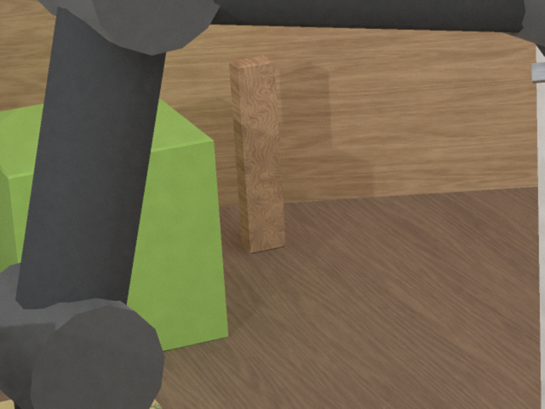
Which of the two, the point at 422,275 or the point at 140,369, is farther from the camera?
the point at 422,275

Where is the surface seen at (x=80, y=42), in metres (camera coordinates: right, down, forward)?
(-0.129, -0.109, 1.337)

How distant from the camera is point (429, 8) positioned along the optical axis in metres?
1.363

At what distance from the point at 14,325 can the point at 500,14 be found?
0.398 metres

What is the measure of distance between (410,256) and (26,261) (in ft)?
8.813

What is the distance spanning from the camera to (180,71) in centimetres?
425.9

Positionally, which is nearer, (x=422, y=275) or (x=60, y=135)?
(x=60, y=135)

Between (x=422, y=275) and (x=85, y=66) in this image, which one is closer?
(x=85, y=66)

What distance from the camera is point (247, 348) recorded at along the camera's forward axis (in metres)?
3.665

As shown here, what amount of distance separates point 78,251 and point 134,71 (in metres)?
0.130

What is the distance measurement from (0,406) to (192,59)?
8.604 feet

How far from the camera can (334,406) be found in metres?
3.421

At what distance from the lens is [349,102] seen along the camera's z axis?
4.293 metres

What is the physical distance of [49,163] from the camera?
1.363 meters

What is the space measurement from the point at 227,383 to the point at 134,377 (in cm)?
214.9

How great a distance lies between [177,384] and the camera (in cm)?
354.0

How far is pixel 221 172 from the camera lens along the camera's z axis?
14.243ft

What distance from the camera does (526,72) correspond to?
4.279 meters

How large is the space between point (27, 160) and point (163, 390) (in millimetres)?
471

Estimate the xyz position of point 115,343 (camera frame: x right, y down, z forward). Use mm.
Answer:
(-108, 96, 1376)

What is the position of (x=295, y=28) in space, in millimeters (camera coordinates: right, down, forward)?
(48, -373, 4232)
